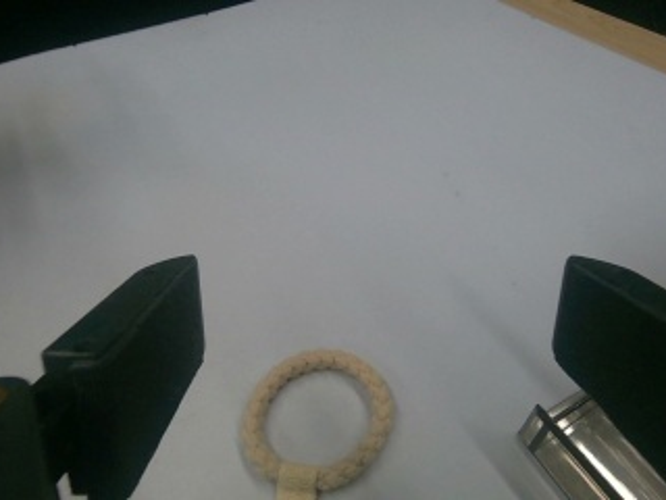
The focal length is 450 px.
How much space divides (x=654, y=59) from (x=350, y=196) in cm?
28.6

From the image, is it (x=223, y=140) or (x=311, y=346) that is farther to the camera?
(x=223, y=140)

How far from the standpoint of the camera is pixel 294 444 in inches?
6.83

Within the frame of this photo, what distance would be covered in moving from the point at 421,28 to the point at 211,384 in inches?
14.50

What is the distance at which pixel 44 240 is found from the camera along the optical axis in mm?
255

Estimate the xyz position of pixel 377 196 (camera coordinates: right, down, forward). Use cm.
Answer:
(2.6, -3.1, 26.5)

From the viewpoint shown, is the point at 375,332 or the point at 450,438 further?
the point at 375,332

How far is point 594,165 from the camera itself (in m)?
0.272

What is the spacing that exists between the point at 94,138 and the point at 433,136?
0.239 meters

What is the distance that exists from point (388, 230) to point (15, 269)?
20.3 centimetres

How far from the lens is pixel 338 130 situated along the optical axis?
31.3 cm

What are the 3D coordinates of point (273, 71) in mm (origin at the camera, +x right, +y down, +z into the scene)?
(-49, -148, 375)

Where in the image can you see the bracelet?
[321, 417]

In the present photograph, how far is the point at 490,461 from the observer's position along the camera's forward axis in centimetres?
16.6

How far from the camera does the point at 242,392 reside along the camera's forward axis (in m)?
0.189

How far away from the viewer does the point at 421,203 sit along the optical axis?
0.260m

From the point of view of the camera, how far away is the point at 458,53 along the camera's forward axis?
1.240 feet

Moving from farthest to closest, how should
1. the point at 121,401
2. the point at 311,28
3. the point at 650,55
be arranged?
the point at 311,28
the point at 650,55
the point at 121,401
